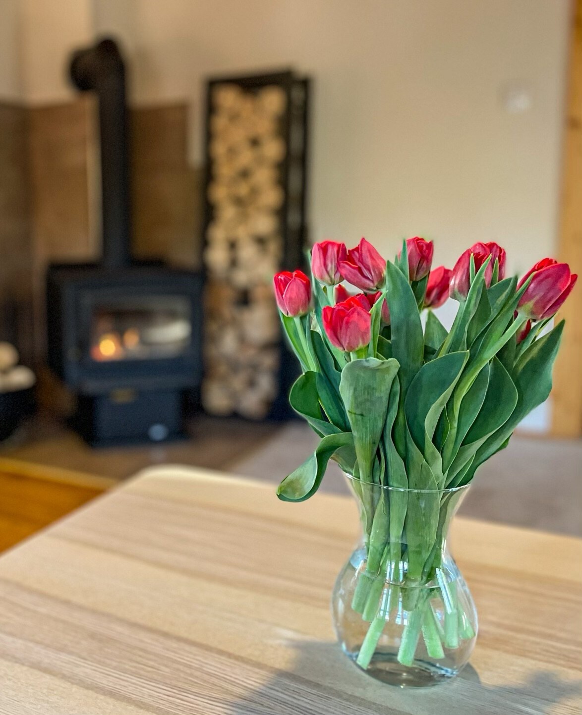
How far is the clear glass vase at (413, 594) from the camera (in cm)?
68.5
